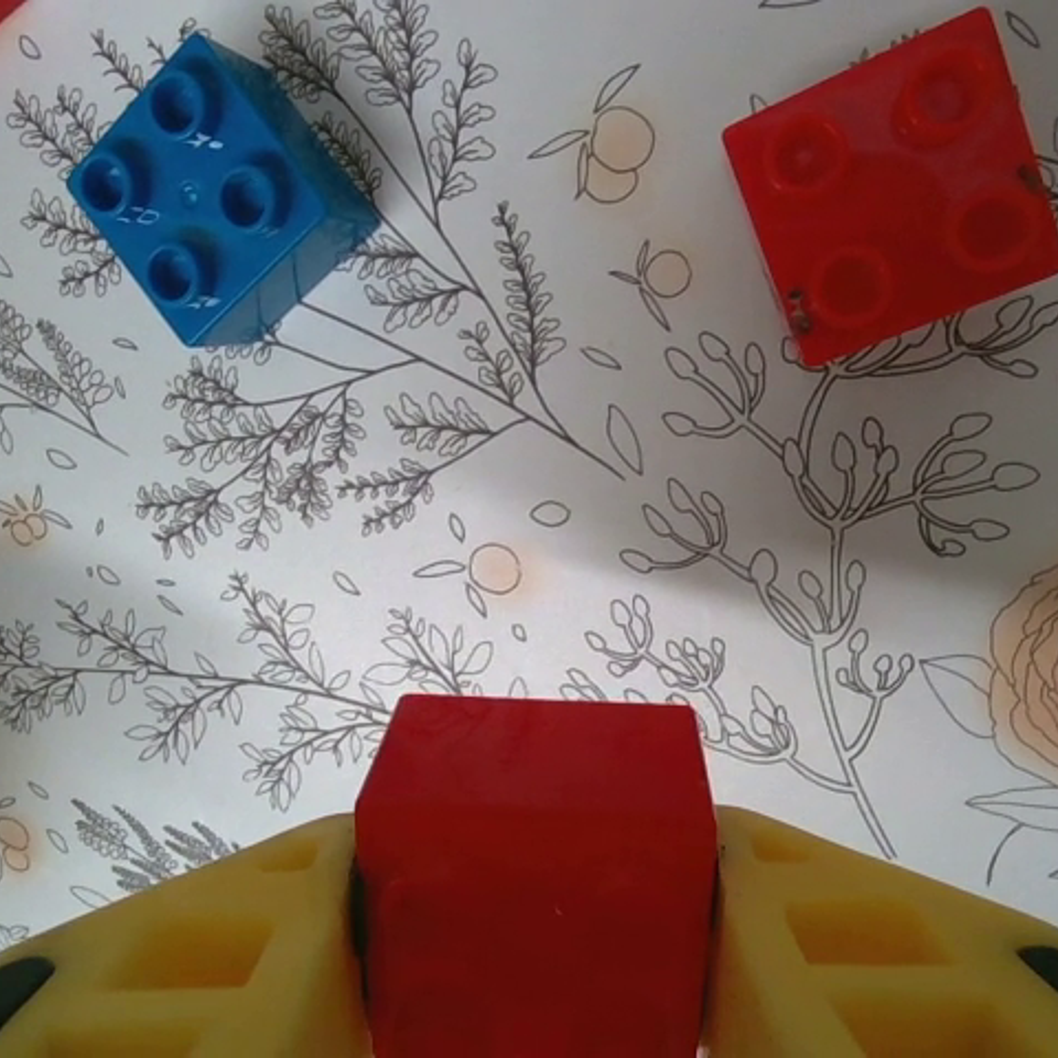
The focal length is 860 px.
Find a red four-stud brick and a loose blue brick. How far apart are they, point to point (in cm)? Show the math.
Red four-stud brick: at (900, 177), depth ≈ 9.9 cm
Loose blue brick: at (217, 188), depth ≈ 12.2 cm
Gap in the image plane ≈ 8.8 cm
Depth gap = 12.2 − 9.9 = 2.3 cm
Straight-line distance = √(gap in the image plane² + depth gap²) = √(8.8² + 2.3²) = 9.1 cm
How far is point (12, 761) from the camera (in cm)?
18.3
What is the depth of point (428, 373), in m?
0.141
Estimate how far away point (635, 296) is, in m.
0.130
